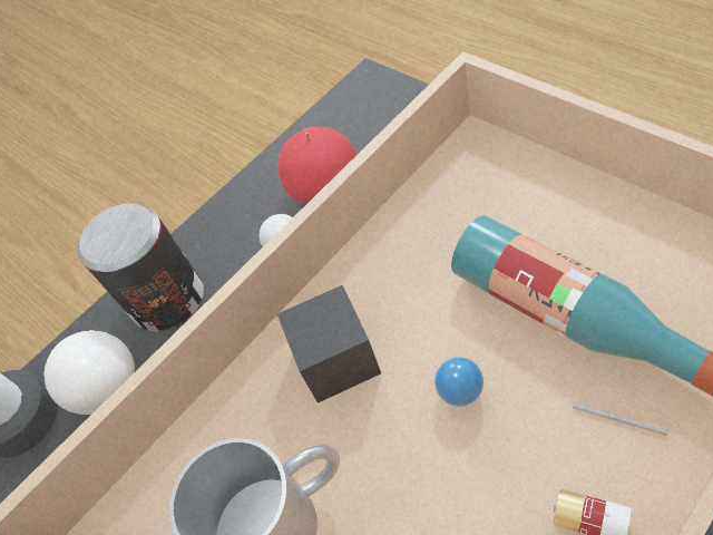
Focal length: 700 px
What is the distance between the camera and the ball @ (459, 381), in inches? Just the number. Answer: 21.5
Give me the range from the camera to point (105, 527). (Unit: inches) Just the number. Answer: 22.8
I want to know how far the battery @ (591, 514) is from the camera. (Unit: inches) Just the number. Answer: 19.0
